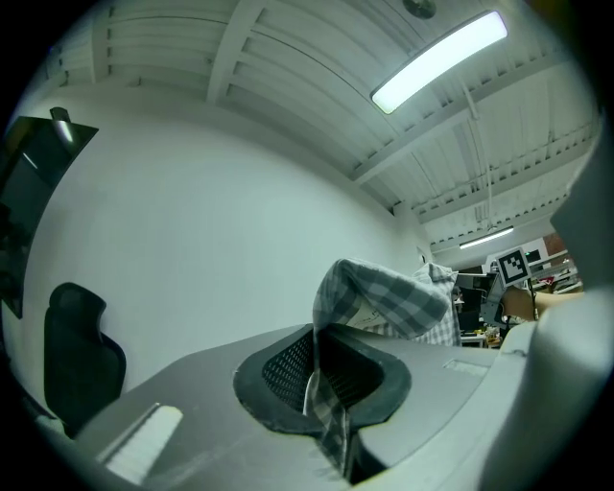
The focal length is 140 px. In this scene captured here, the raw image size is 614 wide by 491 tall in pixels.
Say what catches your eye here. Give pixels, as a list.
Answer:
- checked cloth (384, 298)

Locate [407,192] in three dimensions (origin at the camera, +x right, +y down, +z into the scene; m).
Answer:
(1.392, -0.773, 1.749)

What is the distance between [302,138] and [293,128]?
0.142 metres

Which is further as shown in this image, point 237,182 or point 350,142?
point 350,142

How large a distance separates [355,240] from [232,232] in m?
1.005

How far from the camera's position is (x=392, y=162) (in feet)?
4.035

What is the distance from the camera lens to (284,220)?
0.933m

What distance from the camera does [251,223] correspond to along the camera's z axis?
0.802 meters

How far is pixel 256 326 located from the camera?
65.9cm

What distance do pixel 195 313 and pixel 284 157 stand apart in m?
1.242

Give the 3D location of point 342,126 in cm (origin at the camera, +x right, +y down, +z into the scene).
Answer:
(32.0, -116.7, 114.0)

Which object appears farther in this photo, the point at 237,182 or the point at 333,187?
the point at 333,187

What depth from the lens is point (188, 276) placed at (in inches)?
21.77

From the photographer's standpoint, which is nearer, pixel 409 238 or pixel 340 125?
pixel 340 125

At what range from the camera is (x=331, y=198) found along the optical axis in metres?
1.274

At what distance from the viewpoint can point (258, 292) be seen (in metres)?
0.718

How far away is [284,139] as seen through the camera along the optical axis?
3.837ft

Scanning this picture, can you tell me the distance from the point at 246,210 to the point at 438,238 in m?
3.803
